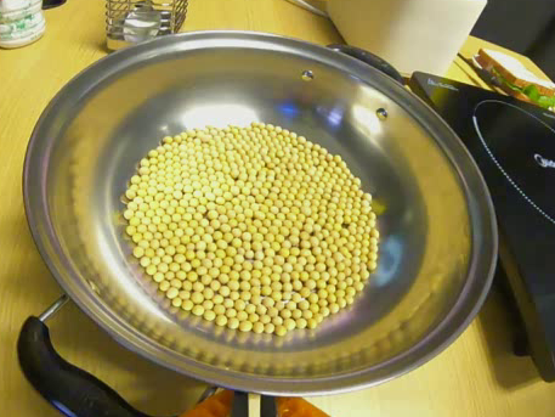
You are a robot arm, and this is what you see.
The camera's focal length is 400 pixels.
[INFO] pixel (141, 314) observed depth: 165 millimetres
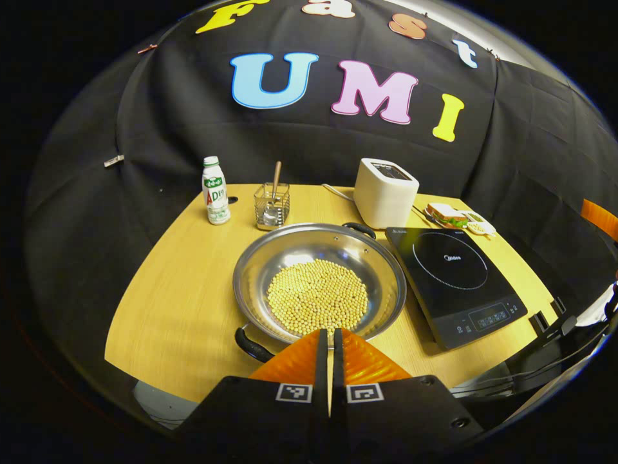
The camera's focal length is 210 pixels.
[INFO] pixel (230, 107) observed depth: 634 millimetres
